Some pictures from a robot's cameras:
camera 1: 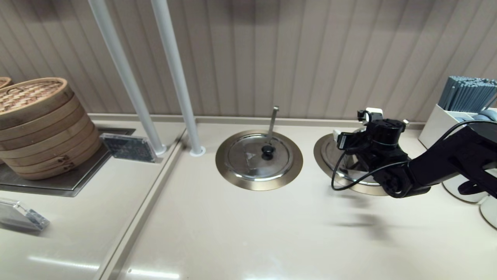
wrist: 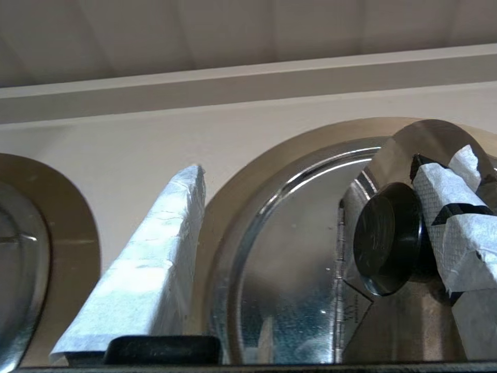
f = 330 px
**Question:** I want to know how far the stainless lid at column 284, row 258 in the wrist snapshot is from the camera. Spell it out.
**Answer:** one hundred seventy-six millimetres

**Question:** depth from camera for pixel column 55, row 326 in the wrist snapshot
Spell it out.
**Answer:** one hundred seventy-nine millimetres

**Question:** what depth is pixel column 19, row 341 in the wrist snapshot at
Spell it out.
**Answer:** one hundred seventy-eight millimetres

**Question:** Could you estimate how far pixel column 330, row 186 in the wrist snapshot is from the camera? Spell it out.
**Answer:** one hundred ninety-eight millimetres

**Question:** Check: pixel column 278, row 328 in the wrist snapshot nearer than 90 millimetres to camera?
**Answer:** nope

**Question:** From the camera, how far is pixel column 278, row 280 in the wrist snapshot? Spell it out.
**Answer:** one hundred seventy-one millimetres

